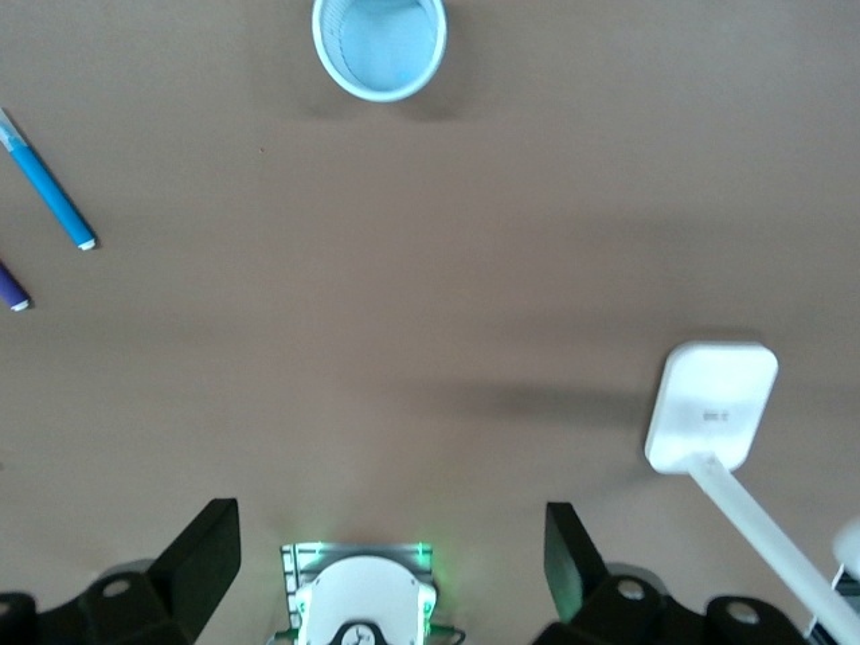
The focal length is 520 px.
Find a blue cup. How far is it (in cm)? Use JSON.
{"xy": [379, 45], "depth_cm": 43.4}
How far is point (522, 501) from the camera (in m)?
0.648
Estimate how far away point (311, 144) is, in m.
0.469
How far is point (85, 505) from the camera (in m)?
0.630
